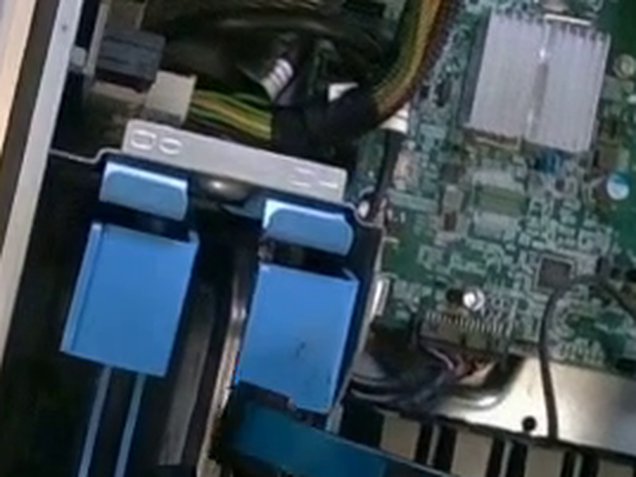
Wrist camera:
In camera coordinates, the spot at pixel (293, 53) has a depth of 330 mm.
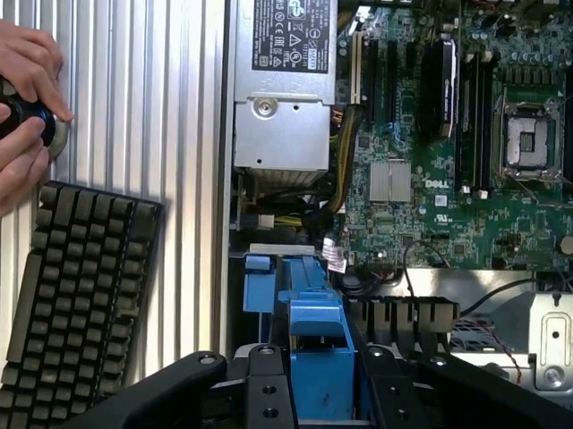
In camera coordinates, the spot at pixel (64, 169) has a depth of 393 mm.
